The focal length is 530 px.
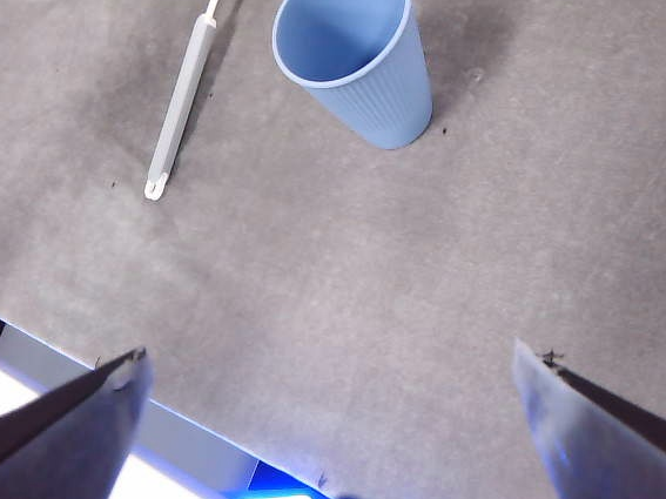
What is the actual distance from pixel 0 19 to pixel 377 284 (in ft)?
1.91

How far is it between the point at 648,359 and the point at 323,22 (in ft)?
0.90

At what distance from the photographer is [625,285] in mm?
300

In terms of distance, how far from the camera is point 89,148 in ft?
1.68

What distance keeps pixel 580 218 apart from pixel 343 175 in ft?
0.54

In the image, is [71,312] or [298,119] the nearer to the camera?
[298,119]

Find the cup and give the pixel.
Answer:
[358, 62]

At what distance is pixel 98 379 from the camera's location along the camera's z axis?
0.318 ft

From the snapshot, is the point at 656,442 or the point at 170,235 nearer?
the point at 656,442

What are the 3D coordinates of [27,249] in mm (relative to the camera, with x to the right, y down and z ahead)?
(-290, 0, 508)

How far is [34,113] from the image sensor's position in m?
0.56

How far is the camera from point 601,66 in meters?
0.34

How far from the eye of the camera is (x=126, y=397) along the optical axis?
10.5cm

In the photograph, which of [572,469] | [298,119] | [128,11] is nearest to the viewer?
[572,469]

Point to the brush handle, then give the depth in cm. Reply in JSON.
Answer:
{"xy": [179, 110], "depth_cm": 45.6}

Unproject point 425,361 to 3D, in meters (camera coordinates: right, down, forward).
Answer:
(0.059, 0.071, 0.334)

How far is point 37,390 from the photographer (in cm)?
46.5

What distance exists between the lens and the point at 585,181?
0.32m

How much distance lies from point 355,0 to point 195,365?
0.28 meters
